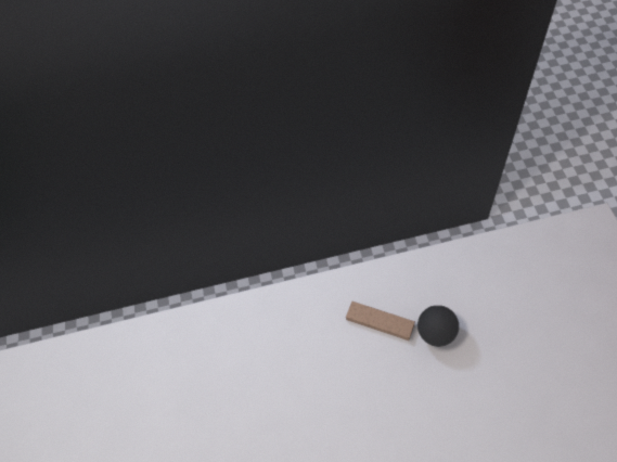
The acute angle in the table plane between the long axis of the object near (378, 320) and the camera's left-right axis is 22 deg.
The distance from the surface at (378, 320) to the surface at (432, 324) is 9.8 centimetres.
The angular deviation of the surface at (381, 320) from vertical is 90 deg.
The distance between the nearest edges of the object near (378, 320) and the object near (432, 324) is 0.9 centimetres.
